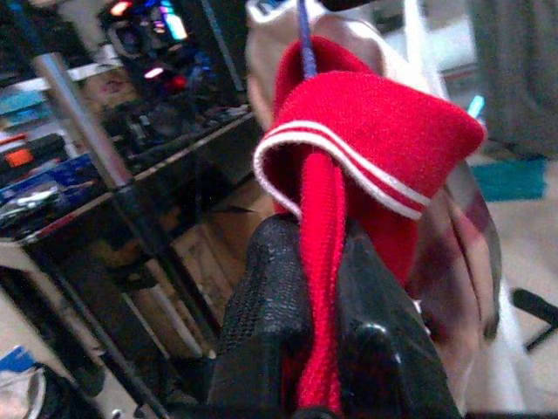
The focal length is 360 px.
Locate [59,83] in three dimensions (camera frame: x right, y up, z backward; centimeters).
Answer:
(-19.1, 10.9, -30.3)

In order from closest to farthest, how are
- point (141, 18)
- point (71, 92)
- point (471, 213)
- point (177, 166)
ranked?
point (471, 213)
point (71, 92)
point (177, 166)
point (141, 18)

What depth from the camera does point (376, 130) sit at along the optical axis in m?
0.078

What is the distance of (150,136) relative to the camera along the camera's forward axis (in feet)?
3.383

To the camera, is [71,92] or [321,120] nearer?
[321,120]

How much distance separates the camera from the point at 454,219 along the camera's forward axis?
19.9 centimetres

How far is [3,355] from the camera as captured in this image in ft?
3.735

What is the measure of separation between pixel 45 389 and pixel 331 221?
1.263 metres

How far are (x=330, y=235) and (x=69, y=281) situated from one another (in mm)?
706

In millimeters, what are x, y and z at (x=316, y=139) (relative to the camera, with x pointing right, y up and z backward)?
(7, 15, -73)

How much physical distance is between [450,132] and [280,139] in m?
0.042

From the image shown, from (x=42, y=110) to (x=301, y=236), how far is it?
1323mm

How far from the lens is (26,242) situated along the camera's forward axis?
0.596 metres

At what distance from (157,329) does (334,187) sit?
1.145 metres

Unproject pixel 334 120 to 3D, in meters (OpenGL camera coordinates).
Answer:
(0.012, 0.019, -0.077)

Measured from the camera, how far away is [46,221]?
637mm

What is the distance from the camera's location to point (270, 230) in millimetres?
73

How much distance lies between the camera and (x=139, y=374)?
739 millimetres

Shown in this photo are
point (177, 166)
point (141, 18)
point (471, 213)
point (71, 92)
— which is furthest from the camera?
point (141, 18)

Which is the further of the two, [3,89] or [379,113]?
[3,89]

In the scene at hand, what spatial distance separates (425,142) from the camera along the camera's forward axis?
0.080m

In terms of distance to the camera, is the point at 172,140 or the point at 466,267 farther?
the point at 172,140
